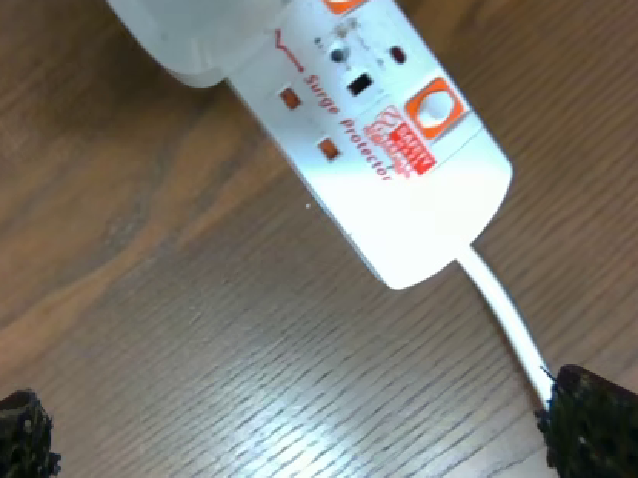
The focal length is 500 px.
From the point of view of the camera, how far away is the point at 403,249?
0.182m

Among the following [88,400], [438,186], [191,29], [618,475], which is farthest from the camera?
[88,400]

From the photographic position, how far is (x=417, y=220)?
181 millimetres

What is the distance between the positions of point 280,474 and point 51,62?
19.3cm

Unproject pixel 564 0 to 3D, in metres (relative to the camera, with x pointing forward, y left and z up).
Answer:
(0.205, -0.098, 0.095)

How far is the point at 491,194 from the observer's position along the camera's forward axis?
18.3cm

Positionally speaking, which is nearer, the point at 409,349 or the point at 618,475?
the point at 618,475

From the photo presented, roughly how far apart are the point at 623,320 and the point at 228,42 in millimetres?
197

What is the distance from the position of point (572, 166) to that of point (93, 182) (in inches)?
7.68

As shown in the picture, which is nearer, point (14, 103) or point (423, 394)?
point (14, 103)

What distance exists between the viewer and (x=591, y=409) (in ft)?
0.276

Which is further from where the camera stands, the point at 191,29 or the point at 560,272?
the point at 560,272

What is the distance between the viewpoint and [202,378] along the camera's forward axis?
0.206 m

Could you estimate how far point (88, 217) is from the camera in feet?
0.636

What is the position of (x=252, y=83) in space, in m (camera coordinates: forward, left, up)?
(0.171, 0.023, 0.054)

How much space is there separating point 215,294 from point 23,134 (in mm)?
99

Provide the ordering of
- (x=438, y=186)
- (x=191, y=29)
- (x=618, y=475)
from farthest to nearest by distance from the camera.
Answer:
(x=438, y=186)
(x=191, y=29)
(x=618, y=475)

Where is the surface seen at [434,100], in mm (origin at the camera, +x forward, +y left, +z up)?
(181, -41, 49)

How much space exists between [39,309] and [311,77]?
0.466 feet

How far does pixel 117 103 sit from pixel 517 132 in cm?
16.1

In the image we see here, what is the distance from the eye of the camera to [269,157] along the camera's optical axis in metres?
0.198

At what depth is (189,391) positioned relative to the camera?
0.206 m

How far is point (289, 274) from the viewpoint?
0.670 ft
